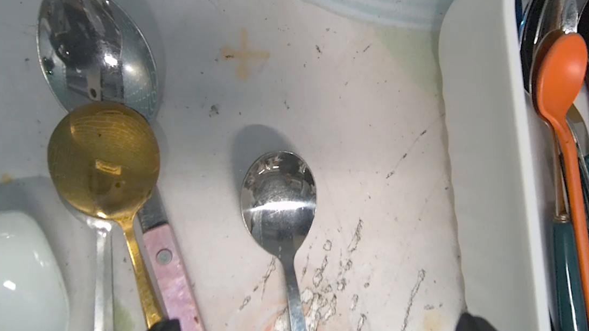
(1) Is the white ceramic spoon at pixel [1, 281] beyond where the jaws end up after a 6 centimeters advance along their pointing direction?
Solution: No.
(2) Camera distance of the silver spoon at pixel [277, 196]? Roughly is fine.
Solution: 16 centimeters.
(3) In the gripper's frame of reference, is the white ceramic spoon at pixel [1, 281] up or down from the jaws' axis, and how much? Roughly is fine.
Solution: Down: 3 centimeters.
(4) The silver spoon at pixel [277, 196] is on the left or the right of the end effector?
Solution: Left.
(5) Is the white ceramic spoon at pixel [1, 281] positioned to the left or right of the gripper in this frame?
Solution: Left.
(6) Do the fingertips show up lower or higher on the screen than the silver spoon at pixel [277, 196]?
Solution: Lower.
